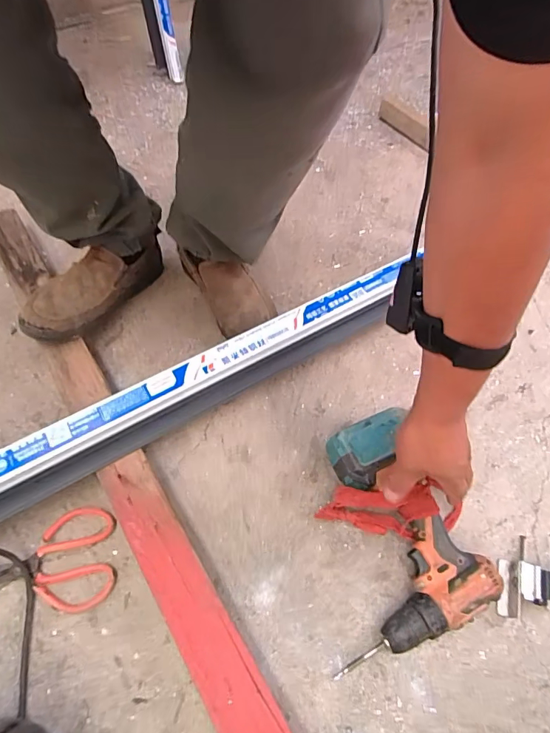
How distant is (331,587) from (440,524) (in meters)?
0.155

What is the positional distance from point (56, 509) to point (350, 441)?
0.406 metres

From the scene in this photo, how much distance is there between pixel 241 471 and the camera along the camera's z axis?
591 millimetres

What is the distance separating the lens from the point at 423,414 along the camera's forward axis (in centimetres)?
37.4

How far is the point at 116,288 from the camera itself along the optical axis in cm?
65.5

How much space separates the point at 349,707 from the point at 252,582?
0.547 feet

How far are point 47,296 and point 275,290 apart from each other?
361 millimetres

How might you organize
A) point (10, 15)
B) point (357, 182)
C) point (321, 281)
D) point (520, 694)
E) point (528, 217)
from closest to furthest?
1. point (528, 217)
2. point (10, 15)
3. point (520, 694)
4. point (321, 281)
5. point (357, 182)

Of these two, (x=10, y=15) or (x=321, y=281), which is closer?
(x=10, y=15)

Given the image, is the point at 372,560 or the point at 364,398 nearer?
the point at 372,560

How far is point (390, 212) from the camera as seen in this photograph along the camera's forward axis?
0.838 m

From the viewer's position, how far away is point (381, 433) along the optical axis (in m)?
0.523

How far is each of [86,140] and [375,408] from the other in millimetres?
517

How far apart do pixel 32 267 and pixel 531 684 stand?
3.015 ft

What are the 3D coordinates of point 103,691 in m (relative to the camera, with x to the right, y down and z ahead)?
(-0.196, 0.372, 0.486)

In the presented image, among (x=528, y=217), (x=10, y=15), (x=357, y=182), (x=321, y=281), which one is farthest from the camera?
(x=357, y=182)

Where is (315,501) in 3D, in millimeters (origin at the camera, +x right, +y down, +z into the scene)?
(55, 181, 565)

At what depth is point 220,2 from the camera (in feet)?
1.255

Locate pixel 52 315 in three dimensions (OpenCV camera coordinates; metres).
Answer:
(-0.324, -0.075, 0.605)

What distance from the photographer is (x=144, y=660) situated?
0.499 m

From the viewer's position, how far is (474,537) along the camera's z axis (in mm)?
541

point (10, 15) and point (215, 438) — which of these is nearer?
point (10, 15)

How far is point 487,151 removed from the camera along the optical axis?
0.751 feet
